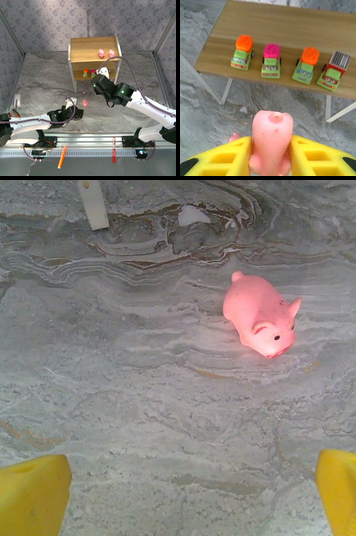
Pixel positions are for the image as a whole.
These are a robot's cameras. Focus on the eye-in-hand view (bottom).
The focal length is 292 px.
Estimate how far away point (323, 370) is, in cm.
17.0
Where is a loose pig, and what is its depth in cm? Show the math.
Position in the image: (257, 315)
Edges: (225, 297), (294, 333)
Size in the image = √((294 − 225)² + (333 − 297)²) = 78 px
Real size ≈ 4.2 cm
Depth = focal length × real size ÷ size in the image = 292 × 4.2 ÷ 78 = 15.7 cm
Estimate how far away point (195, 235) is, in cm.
19.4
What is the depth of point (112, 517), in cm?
13.6
